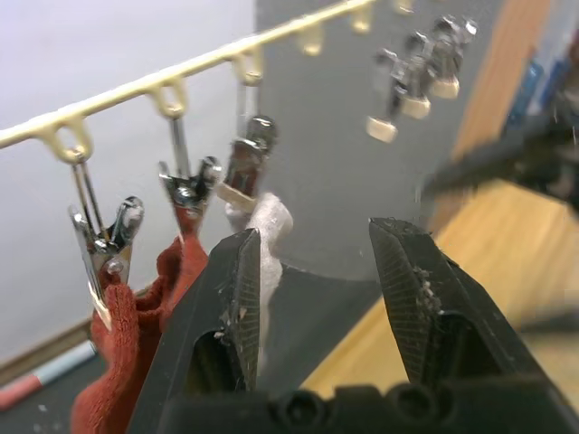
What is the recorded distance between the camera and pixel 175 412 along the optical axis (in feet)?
0.18

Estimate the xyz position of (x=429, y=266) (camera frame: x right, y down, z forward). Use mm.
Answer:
(29, 11, 73)

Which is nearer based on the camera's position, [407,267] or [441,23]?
[407,267]

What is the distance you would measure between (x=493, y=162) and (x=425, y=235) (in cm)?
10.4

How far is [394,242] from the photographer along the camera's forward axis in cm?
8.4

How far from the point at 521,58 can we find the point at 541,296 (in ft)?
0.90

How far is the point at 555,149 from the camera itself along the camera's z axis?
16.4cm

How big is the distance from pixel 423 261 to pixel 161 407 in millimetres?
58

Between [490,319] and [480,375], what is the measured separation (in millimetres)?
10

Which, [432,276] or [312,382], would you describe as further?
[312,382]

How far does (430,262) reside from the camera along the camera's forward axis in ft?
0.24

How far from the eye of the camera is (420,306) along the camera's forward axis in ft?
0.23

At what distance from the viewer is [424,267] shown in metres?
0.07

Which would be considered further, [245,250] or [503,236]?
[503,236]

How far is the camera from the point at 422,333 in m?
0.07

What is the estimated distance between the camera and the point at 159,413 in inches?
2.35

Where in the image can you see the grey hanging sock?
(265,235)

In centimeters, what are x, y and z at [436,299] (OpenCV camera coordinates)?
(2.7, 1.6, 6.6)
